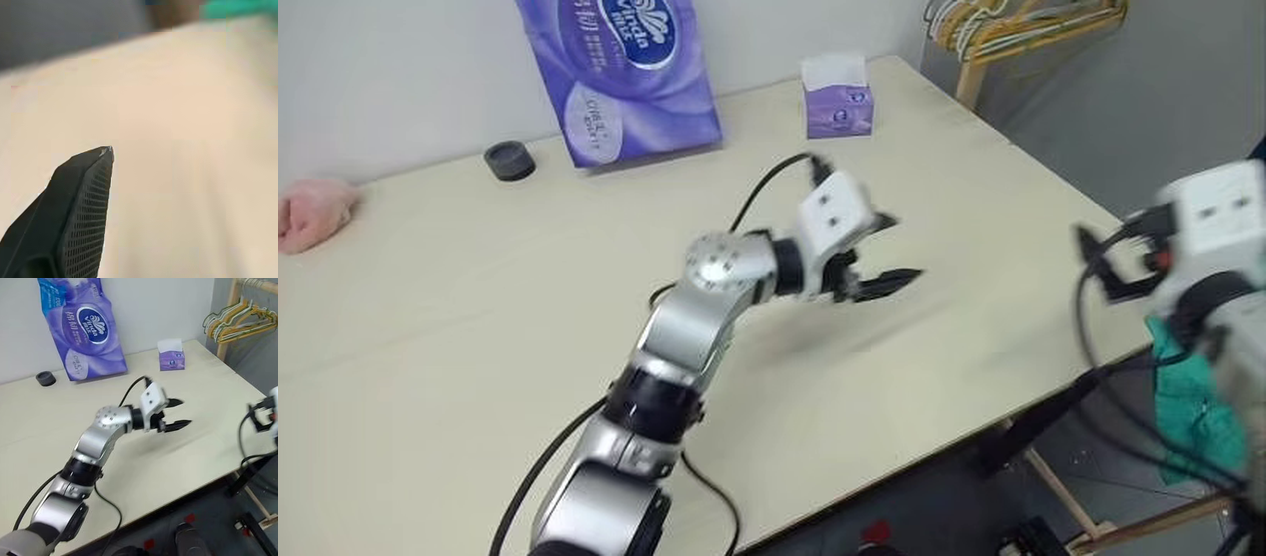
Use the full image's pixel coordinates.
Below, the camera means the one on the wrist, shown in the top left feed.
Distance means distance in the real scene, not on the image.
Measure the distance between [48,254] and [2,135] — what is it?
410 mm

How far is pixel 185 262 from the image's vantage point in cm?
22.5

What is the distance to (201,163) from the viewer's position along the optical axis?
28.5 cm

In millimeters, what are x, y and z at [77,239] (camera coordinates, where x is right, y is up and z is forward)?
(-13, -21, 71)

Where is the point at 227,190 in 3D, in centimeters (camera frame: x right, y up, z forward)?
(7.0, -4.0, 25.5)

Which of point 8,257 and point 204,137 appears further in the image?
point 204,137

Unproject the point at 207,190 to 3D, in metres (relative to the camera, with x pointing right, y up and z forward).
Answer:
(0.055, -0.041, 0.263)

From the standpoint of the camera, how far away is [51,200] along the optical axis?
2.84 inches

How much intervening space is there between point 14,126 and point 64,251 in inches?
16.14

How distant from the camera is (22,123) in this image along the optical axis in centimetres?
44.4

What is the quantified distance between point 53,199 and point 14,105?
0.451 meters

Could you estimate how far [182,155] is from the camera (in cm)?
29.9

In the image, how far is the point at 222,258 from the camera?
218 mm

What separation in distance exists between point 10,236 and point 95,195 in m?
0.022

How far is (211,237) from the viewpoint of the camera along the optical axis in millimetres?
232

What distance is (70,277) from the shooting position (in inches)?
2.62

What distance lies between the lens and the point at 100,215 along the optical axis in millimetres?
89
